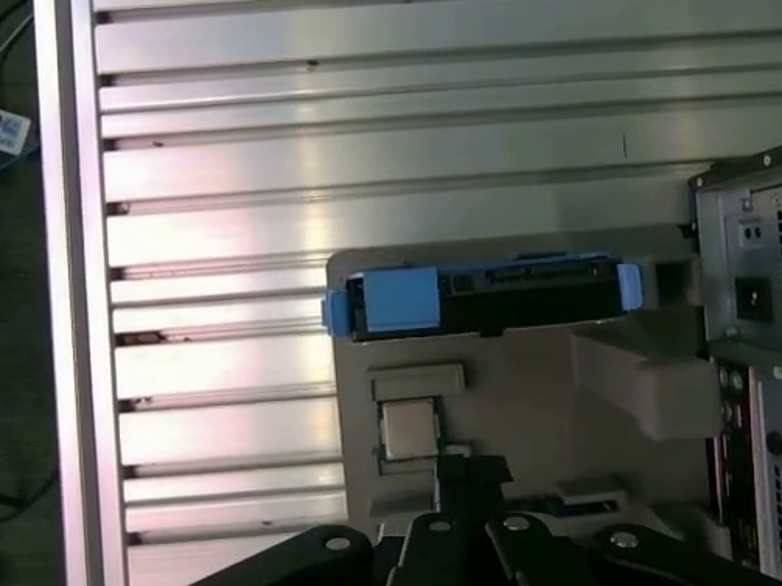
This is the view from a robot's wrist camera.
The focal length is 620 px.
- In pixel coordinates where y counts downward from the top row, which of the disk or the small square chip at (408, 428) has the larger y value?
= the small square chip
- Which is safer from a crop that removes the top part of the photo, the disk or the small square chip at (408, 428)?
= the small square chip
- If depth keying removed only the more distant of the disk and the small square chip at (408, 428), would the small square chip at (408, 428) disappear from the picture?
= yes
